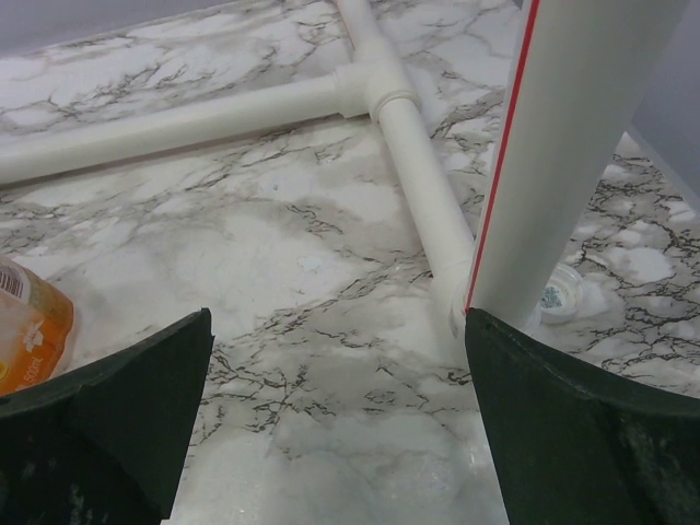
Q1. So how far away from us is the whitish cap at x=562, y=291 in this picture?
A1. 211 millimetres.

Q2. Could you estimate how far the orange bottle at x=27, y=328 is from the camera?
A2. 197 millimetres.

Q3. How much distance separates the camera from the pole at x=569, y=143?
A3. 83 millimetres.

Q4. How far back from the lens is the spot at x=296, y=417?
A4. 198 millimetres.

